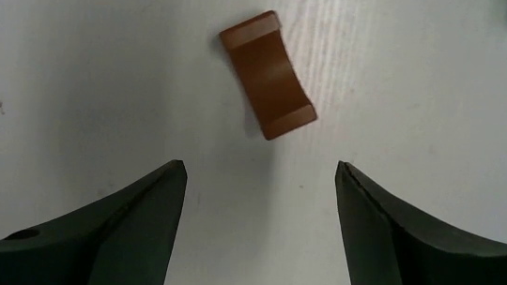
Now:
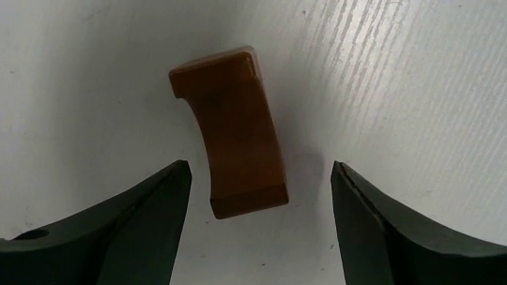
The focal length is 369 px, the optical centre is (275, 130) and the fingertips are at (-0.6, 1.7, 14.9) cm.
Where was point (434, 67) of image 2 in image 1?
[403, 8]
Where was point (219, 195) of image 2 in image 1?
[264, 121]
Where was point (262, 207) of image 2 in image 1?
[298, 126]
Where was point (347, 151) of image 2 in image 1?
[350, 81]
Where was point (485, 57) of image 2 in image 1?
out of view
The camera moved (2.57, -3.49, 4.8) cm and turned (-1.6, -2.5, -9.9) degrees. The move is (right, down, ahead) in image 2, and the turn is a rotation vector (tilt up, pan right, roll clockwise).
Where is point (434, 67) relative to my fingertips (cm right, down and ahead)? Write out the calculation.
In image 1: (403, 8)
Lens distortion: small
With the camera's turn undone = (403, 8) rotated by (1.6, 2.5, 9.9) degrees = (443, 20)
Parallax in y = 20 − 67 = -47 px
Pixels from centre = 20 − 130 = -110 px
Depth = (focal length × move down − pixels from centre × move ahead) / parallax = (369 × (-3.49) − (-110) × 4.8) / (-47) = (-1287.81 − (-528)) / (-47) = -759.81 / (-47) = 16.2 cm
Right of the camera = (x − centre x) × depth / focal length = (434 − 275) × 16.2 / 369 = 7.0 cm
Down from the camera = (y − centre y) × depth / focal length = (67 − 130) × 16.2 / 369 = -2.8 cm
Offset = (right, down, depth) − fingertips = (7.0, -2.8, 16.2) − (-0.6, 1.7, 14.9) = (7.6, -4.5, 1.3) cm
If I closed now, would that point be between the fingertips? no
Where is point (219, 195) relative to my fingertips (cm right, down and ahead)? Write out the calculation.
In image 1: (264, 121)
Lens distortion: small
With the camera's turn undone = (264, 121) rotated by (1.6, 2.5, 9.9) degrees = (283, 110)
Parallax in y = 110 − 195 = -85 px
Pixels from centre = 110 − 130 = -20 px
Depth = (focal length × move down − pixels from centre × move ahead) / parallax = (369 × (-3.49) − (-20) × 4.8) / (-85) = (-1287.81 − (-96)) / (-85) = -1191.81 / (-85) = 14.0 cm
Right of the camera = (x − centre x) × depth / focal length = (219 − 275) × 14.0 / 369 = -2.1 cm
Down from the camera = (y − centre y) × depth / focal length = (195 − 130) × 14.0 / 369 = 2.5 cm
Offset = (right, down, depth) − fingertips = (-2.1, 2.5, 14.0) − (-0.6, 1.7, 14.9) = (-1.5, 0.8, -0.9) cm
If I closed now, would that point be between the fingertips? yes
